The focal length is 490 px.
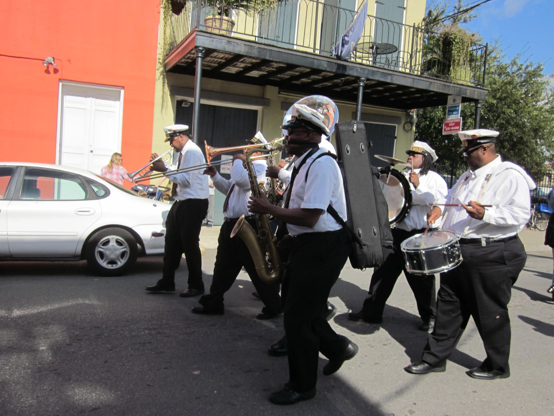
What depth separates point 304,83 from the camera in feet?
41.0

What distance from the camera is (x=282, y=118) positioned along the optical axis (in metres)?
12.6

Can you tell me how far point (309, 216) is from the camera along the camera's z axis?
117 inches

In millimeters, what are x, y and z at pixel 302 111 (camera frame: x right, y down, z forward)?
(166, -619, 3139)

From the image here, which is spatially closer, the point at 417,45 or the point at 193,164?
the point at 193,164

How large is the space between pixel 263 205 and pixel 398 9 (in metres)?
12.6

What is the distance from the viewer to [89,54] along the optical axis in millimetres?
10461

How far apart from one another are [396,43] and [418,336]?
36.7 feet

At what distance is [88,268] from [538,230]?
16.4m

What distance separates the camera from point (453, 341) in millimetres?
3906

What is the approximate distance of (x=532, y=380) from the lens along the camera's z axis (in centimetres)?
392

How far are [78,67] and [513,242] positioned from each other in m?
9.53

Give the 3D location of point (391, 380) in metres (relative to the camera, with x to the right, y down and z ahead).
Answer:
(0.88, 1.32, 3.78)

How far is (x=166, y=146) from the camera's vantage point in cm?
1130

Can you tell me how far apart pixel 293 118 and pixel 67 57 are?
876 centimetres

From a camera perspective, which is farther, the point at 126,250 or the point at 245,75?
the point at 245,75

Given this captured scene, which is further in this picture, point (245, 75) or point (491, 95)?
point (491, 95)

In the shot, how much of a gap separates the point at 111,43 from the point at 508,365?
9884 mm

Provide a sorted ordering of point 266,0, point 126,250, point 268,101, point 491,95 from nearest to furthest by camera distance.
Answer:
1. point 126,250
2. point 266,0
3. point 268,101
4. point 491,95

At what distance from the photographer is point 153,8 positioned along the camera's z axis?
1097 cm

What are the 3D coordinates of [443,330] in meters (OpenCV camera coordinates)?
(1.32, 0.97, 3.88)

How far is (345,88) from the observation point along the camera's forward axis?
12.8 metres

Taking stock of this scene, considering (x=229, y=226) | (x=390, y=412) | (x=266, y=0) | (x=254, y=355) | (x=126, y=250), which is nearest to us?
(x=390, y=412)
